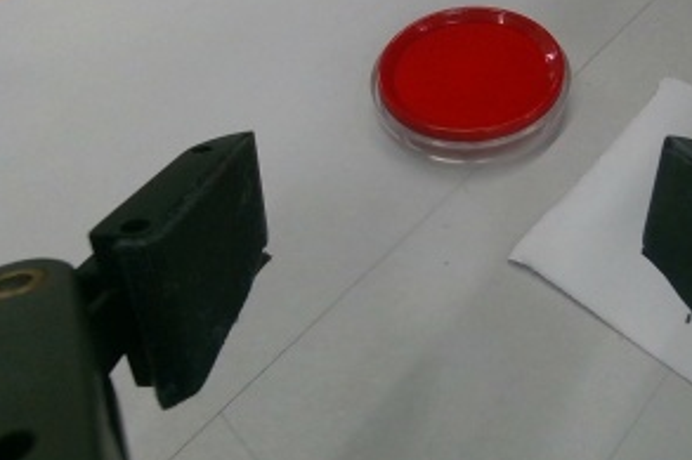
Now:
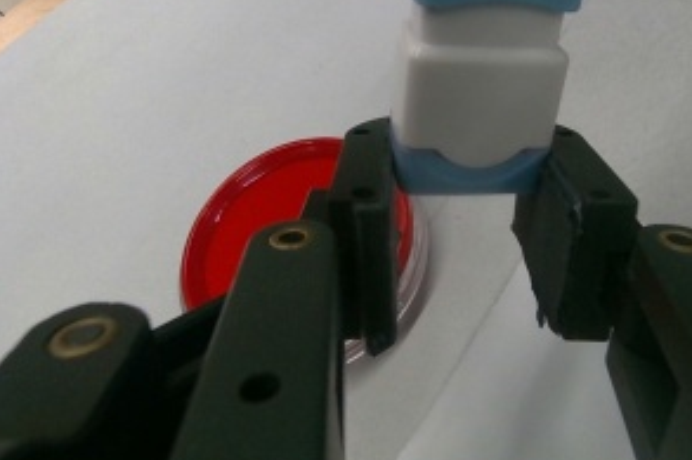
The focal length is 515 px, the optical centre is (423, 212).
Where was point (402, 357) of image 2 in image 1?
[543, 162]
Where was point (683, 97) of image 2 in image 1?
out of view
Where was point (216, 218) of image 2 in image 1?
[403, 48]
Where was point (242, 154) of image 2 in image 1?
[406, 19]
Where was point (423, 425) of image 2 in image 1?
[560, 203]
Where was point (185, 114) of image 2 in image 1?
out of view
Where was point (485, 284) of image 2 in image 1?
[608, 127]
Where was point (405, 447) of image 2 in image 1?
[545, 214]
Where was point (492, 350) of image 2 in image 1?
[612, 166]
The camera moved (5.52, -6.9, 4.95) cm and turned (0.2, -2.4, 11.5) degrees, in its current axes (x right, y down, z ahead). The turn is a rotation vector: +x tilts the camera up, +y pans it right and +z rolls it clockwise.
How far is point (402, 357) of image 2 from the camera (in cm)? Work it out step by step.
In image 1: (543, 162)
Lens distortion: small
With the camera's turn undone = (543, 162) rotated by (-0.2, 2.4, -11.5) degrees = (553, 138)
Disparity in y = 138 - 357 = -219 px
Pixels from centre = 138 - 212 = -74 px
Depth = (focal length * move down - pixels from centre * move ahead) / disparity = (515 * (-6.9) - (-74) * 4.95) / (-219) = (-3553.5 - (-366.3)) / (-219) = -3187.2 / (-219) = 14.6 cm
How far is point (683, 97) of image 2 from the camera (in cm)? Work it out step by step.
In image 1: out of view, so can't triangulate
Estimated depth: about 16.8 cm
